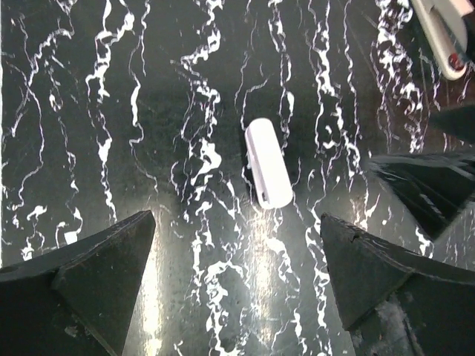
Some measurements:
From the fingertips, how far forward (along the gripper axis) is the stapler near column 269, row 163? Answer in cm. Approx. 14.4 cm.
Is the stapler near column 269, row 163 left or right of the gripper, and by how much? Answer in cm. Right 3.5 cm.
